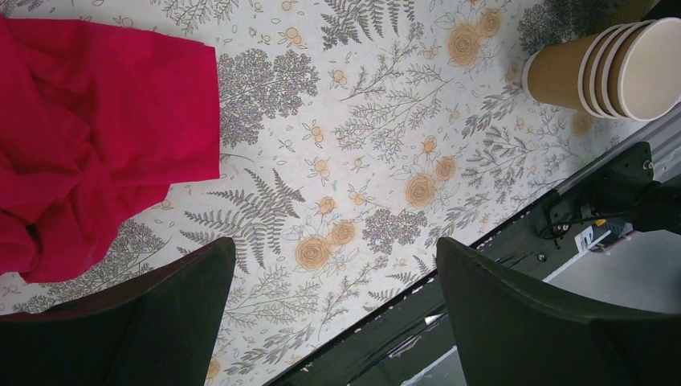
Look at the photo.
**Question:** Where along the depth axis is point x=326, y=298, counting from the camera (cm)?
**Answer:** 41.0 cm.

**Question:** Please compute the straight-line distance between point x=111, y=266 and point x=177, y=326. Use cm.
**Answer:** About 29.2 cm.

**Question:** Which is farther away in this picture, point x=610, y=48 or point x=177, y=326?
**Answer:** That's point x=610, y=48.

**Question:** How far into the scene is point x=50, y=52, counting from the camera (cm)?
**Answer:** Its depth is about 26.9 cm.

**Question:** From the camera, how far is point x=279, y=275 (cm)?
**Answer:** That's 38.4 cm.

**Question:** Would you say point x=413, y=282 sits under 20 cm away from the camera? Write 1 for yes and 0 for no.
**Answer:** 0

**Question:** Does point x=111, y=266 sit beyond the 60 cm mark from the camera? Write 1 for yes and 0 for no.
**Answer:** 0

